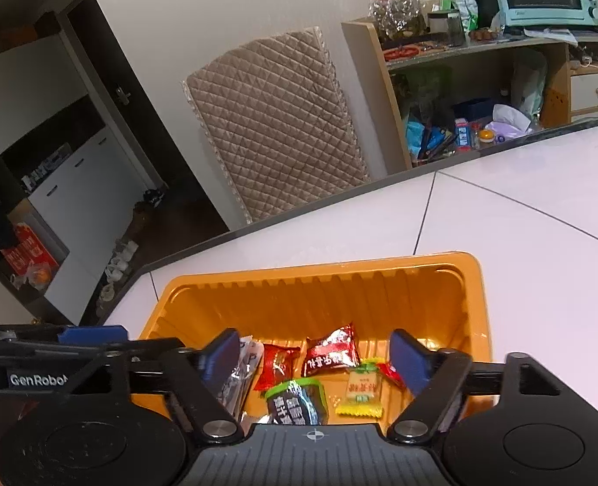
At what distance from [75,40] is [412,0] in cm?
283.9

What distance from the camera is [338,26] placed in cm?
92.9

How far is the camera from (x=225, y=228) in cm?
195.0

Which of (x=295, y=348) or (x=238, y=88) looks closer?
(x=295, y=348)

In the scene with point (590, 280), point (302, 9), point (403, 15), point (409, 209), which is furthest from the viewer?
point (302, 9)

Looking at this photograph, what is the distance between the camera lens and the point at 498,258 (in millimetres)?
258

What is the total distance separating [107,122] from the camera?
2450mm

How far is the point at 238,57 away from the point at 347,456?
38.63 inches

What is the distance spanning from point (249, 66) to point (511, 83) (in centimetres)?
90.5

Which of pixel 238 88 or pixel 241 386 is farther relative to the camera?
pixel 238 88

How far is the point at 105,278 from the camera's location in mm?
2093

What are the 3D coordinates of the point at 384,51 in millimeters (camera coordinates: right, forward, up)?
(216, 727, 505)

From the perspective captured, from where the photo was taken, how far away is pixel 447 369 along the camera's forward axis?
0.078m

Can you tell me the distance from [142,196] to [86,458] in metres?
3.125

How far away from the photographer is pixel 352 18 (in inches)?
35.78

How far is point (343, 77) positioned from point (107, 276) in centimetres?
205.6

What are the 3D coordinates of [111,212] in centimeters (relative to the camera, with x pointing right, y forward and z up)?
(-153.1, 233.3, 26.2)

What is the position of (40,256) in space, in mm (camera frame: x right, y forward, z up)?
(-1727, 1660, -66)

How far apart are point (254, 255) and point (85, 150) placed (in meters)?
2.548

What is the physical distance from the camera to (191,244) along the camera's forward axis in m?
2.003

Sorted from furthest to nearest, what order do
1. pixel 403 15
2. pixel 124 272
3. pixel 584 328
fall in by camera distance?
pixel 124 272
pixel 403 15
pixel 584 328

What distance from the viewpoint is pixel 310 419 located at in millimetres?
202

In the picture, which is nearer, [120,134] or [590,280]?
[590,280]
